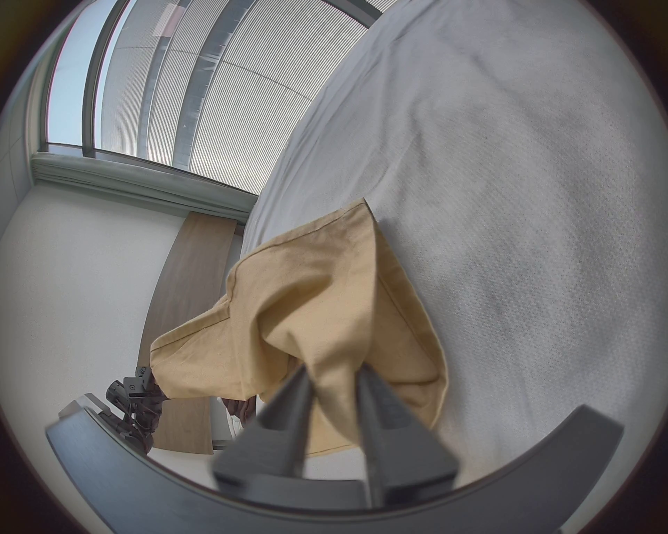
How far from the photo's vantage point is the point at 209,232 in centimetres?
114.1

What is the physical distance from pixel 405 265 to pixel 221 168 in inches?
56.72

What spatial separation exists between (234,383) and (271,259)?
14.0 cm

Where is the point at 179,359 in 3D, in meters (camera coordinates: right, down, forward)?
(-0.205, 0.123, 0.177)

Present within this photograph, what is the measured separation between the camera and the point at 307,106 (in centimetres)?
86.1

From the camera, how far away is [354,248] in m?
0.122

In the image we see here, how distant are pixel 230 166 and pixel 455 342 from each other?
4.802 feet

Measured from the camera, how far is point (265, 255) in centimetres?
14.9

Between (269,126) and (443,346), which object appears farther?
(269,126)

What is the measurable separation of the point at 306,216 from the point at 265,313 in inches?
8.22

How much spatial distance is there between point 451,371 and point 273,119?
133.2 centimetres

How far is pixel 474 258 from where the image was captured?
0.282ft

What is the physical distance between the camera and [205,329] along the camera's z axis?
0.194 meters

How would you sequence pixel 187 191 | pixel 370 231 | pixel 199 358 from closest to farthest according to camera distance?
pixel 370 231 → pixel 199 358 → pixel 187 191

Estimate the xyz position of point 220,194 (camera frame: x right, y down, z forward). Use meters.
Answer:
(-0.799, -0.510, 1.095)

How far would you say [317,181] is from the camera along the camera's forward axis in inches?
11.91

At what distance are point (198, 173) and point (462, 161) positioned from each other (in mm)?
1554

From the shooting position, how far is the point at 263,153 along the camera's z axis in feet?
3.441

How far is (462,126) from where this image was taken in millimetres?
95

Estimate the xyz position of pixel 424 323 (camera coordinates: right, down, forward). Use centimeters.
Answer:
(5.4, 3.3, 9.8)

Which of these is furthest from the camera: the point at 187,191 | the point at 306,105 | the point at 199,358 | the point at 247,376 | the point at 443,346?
the point at 187,191

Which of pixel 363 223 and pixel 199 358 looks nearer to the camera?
pixel 363 223

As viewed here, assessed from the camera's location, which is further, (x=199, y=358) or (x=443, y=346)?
(x=199, y=358)
